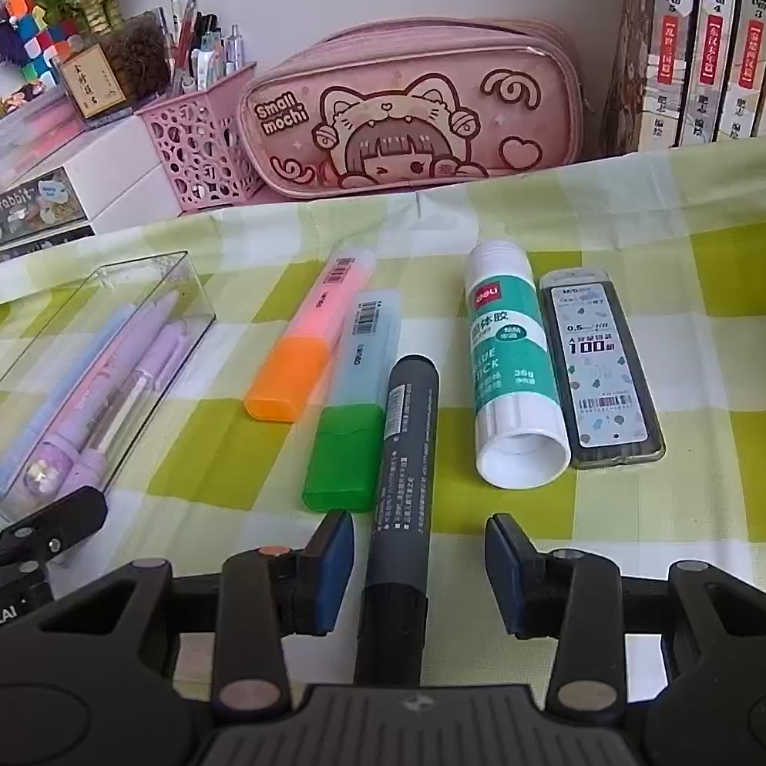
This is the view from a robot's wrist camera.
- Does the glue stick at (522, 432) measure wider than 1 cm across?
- yep
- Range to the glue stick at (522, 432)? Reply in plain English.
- Seen from the camera, the glue stick at (522, 432) lies at a depth of 16.6 cm.
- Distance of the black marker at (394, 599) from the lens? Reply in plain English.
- The distance from the camera to the black marker at (394, 599) is 13.3 cm.
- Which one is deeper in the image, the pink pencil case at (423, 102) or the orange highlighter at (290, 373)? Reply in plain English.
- Seen from the camera, of the orange highlighter at (290, 373) and the pink pencil case at (423, 102) the further one is the pink pencil case.
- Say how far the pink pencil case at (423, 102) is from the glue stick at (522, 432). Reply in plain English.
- A string stretched from the pink pencil case at (423, 102) to the glue stick at (522, 432) would measure 23.9 cm.
